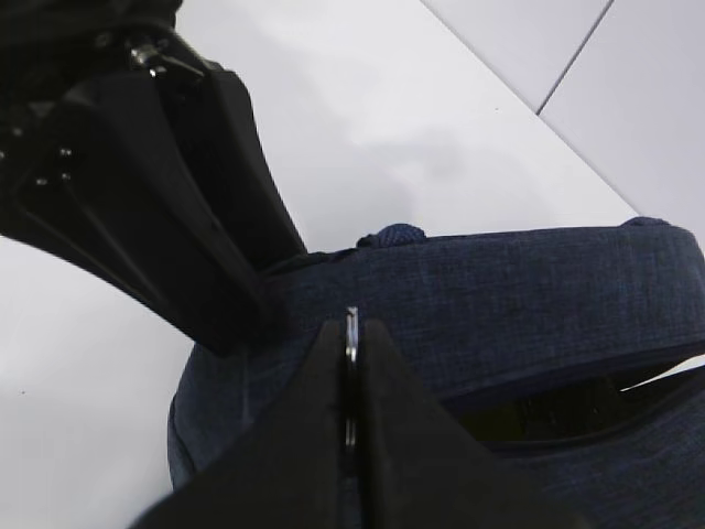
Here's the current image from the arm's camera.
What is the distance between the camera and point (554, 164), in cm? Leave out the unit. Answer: 53.9
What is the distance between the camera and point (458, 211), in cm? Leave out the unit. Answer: 47.7
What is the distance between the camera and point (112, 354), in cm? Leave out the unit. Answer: 34.9
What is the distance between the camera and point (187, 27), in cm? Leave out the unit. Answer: 54.3
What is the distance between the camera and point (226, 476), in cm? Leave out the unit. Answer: 6.6
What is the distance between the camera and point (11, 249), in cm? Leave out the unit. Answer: 37.6
